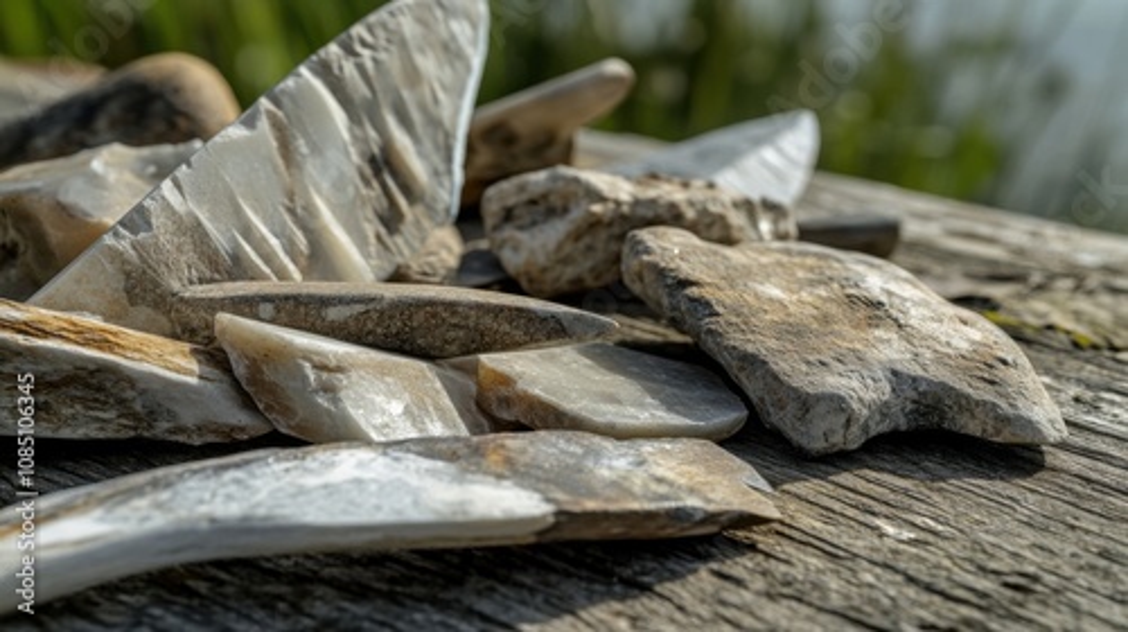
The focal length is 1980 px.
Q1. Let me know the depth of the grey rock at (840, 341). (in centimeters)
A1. 41.7 centimeters

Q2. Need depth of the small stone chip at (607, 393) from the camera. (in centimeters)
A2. 40.1 centimeters

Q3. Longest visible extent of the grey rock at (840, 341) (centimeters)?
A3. 10.0 centimeters

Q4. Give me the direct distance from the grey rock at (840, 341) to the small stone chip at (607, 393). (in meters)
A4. 0.053 meters

